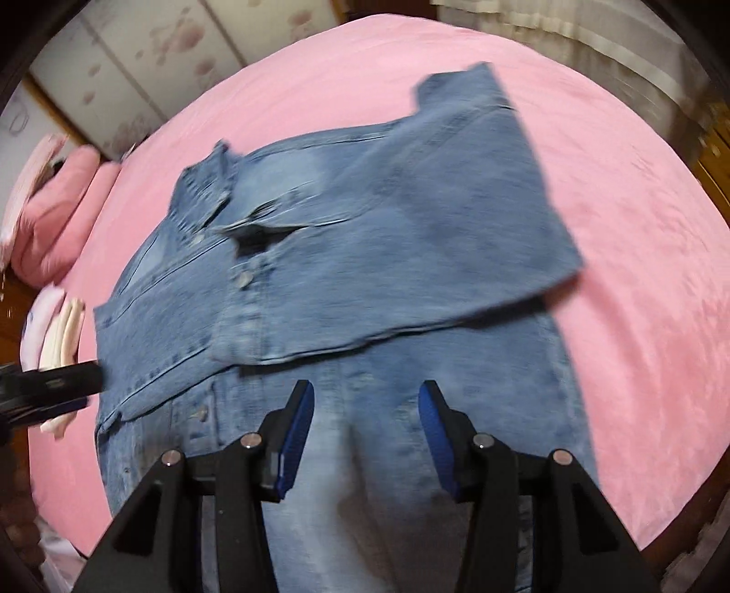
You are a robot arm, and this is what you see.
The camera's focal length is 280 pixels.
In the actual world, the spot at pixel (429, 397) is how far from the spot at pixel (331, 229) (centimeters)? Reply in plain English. I get 17.4 centimetres.
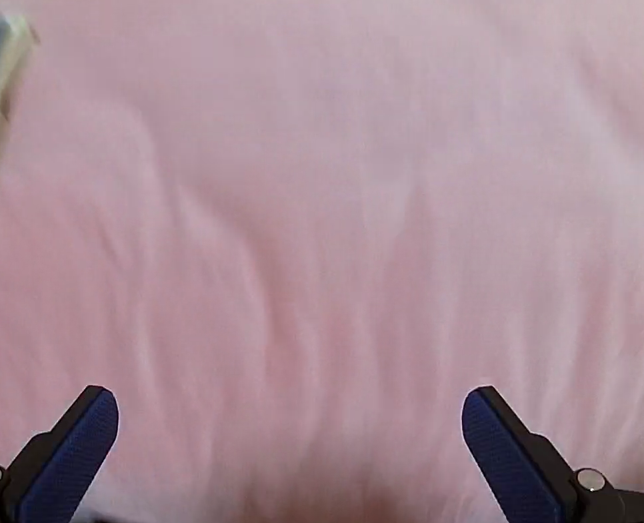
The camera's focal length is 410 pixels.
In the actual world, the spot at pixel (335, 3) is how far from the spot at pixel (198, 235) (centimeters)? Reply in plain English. I get 23.3 centimetres.
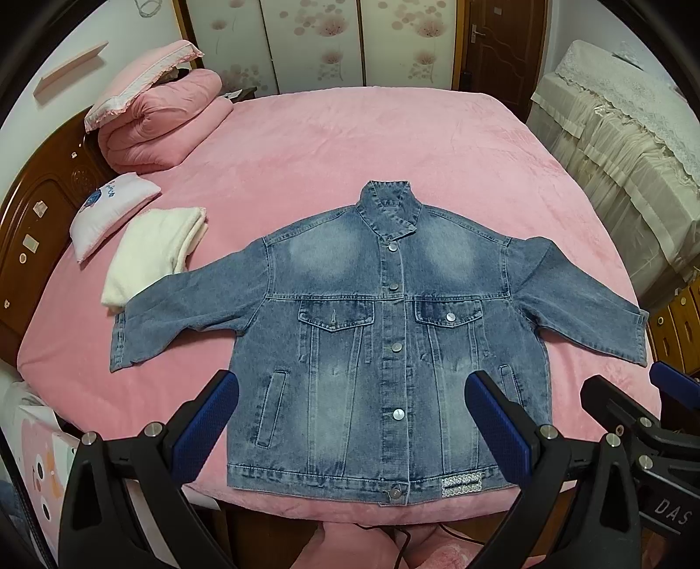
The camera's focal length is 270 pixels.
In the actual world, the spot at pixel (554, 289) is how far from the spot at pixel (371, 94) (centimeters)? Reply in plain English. I get 126.0 centimetres.
